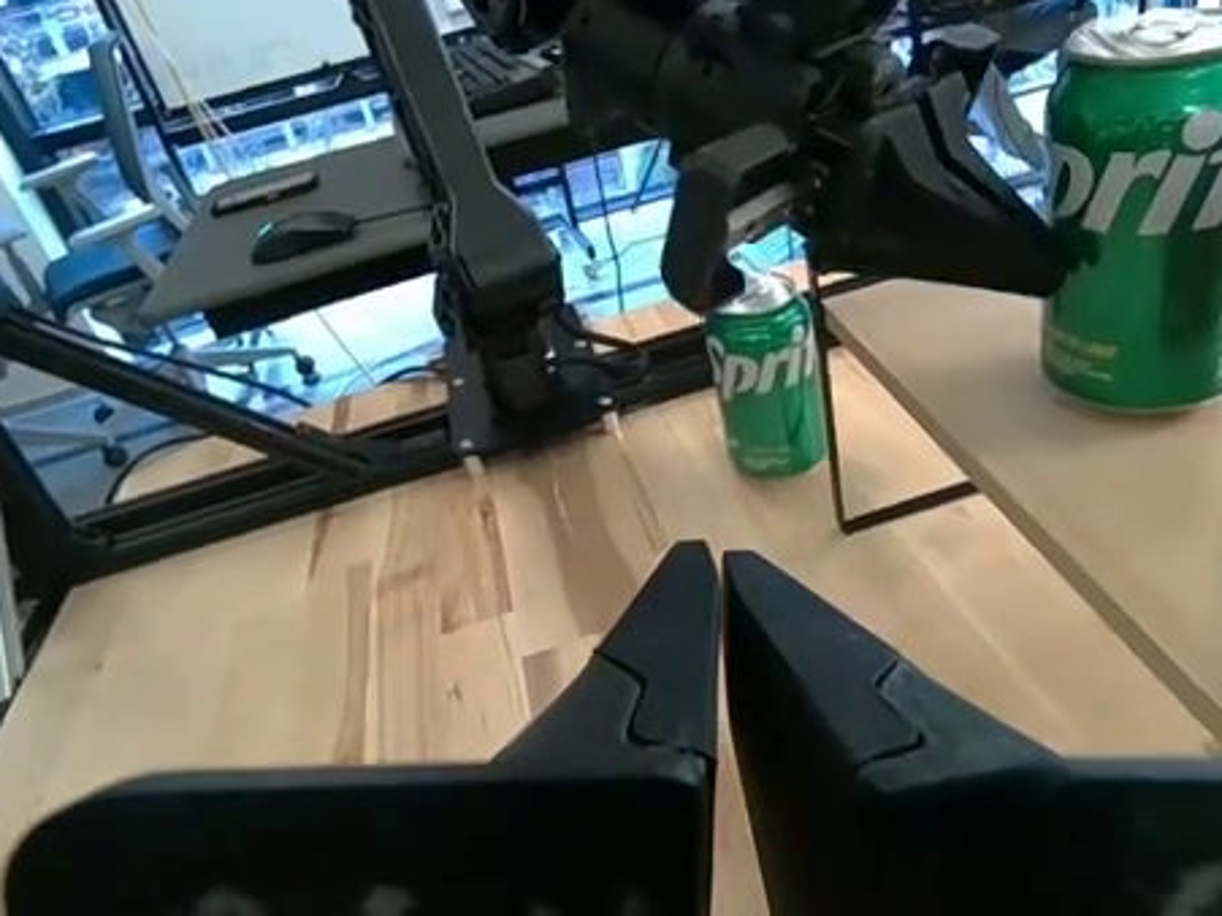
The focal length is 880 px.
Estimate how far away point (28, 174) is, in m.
2.870
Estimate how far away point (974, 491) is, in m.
0.519
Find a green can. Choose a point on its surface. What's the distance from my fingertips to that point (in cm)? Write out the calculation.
Where the fingertips would meet: pixel (739, 577), depth ≈ 10.9 cm
Green can: pixel (760, 334), depth ≈ 50.6 cm
Forward = object depth - fingertip depth = 50.6 - 10.9 = 39.7 cm
Right of the fingertips ≈ 5.0 cm
Down from the fingertips ≈ -7.2 cm
Total distance = sqrt(forward^2 + right^2 + down^2) = sqrt(39.7^2 + 5.0^2 + (-7.2)^2) = 40.7 cm
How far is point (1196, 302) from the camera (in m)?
0.279
